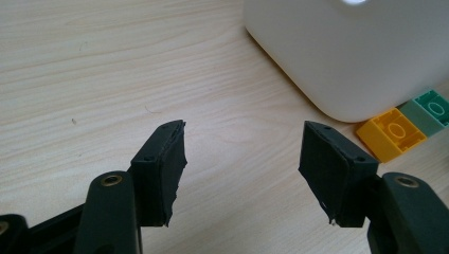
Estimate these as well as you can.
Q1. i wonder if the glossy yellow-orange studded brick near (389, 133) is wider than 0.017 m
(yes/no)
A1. yes

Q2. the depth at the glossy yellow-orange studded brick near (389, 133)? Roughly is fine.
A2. 17 cm

